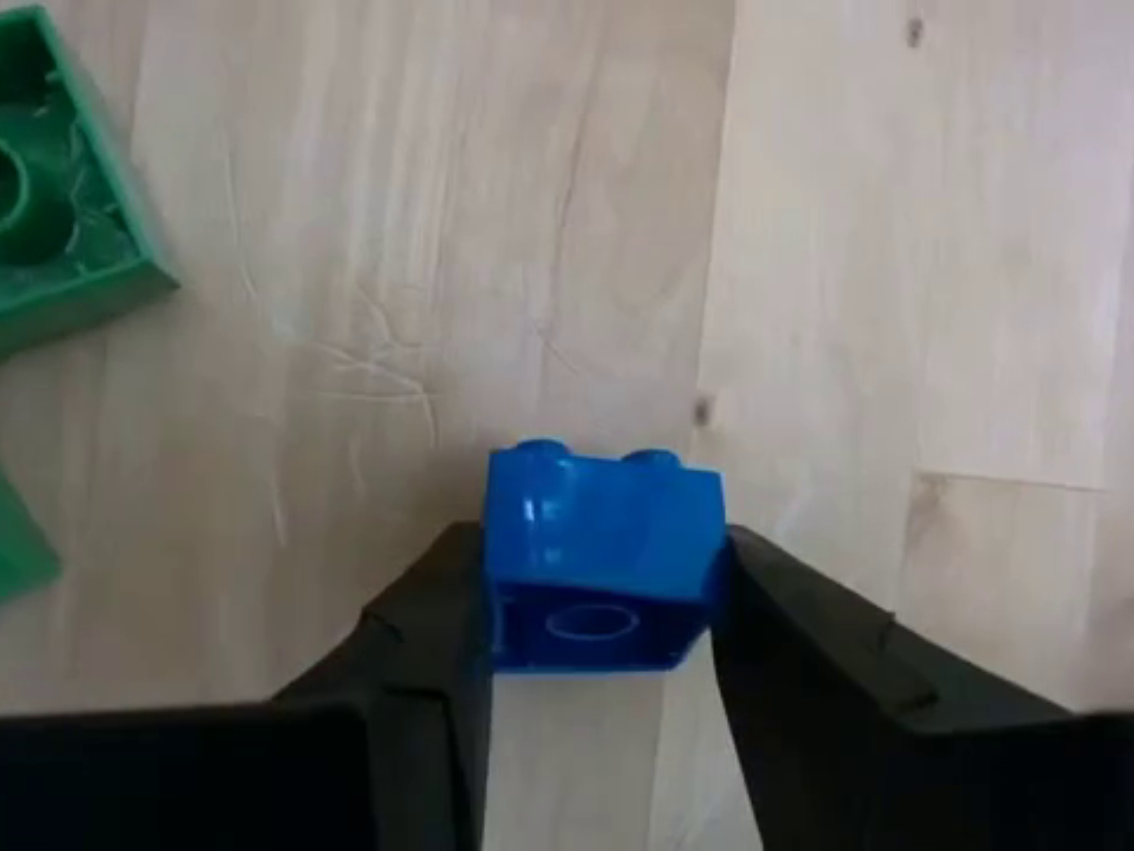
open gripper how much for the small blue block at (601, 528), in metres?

0.028 m, roughly.

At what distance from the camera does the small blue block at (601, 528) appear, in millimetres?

Roughly 92 mm.

